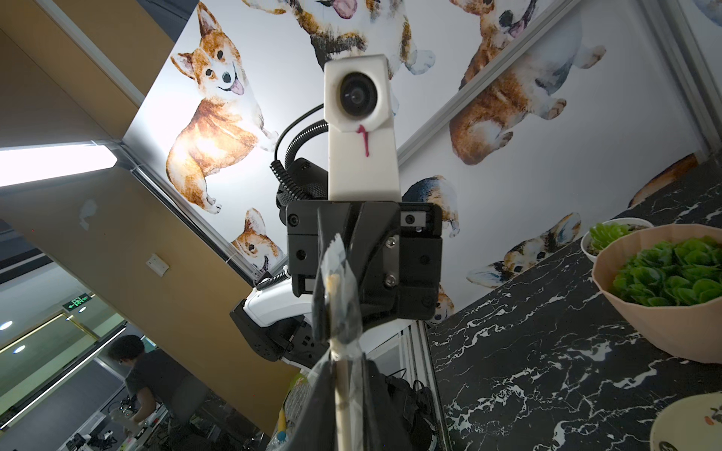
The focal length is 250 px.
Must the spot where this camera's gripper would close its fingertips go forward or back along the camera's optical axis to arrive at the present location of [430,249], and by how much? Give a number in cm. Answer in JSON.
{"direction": "forward", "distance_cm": 5.9}

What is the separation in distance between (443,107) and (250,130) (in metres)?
0.46

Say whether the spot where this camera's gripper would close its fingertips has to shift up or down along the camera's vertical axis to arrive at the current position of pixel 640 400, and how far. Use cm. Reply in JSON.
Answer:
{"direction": "down", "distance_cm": 16.2}

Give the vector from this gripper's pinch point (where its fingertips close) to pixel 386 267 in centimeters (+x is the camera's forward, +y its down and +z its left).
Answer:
(5.0, -3.0, -2.0)

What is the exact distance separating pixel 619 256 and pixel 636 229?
0.07 meters

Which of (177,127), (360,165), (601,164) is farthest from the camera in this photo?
(177,127)

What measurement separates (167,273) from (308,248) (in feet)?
3.46

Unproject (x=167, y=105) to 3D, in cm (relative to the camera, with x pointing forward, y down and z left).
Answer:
(62.4, -28.4, 45.1)

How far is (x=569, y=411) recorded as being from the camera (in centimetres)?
37.8

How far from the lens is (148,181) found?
26.18 inches

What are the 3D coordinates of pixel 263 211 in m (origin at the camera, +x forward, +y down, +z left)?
(0.694, -0.045, 0.238)

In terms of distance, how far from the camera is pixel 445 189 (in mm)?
619

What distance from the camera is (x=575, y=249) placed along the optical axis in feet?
1.83

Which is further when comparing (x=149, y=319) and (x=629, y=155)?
(x=149, y=319)

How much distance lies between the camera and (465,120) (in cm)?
55.8

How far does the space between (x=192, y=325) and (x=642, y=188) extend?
4.818 feet

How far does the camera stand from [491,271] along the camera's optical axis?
0.68 m

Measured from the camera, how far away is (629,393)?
348mm

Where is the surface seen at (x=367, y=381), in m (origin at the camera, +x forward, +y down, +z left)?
(0.079, 0.045, -0.005)

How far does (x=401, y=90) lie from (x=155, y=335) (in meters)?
1.31

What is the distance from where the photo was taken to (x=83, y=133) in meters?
0.82

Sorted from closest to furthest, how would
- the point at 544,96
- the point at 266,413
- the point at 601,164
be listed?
the point at 544,96 → the point at 601,164 → the point at 266,413

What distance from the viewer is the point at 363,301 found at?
5.52 inches

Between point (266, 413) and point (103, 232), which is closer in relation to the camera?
point (103, 232)

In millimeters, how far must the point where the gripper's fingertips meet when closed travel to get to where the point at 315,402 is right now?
28

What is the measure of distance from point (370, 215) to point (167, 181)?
0.77 metres

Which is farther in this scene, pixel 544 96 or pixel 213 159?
pixel 213 159
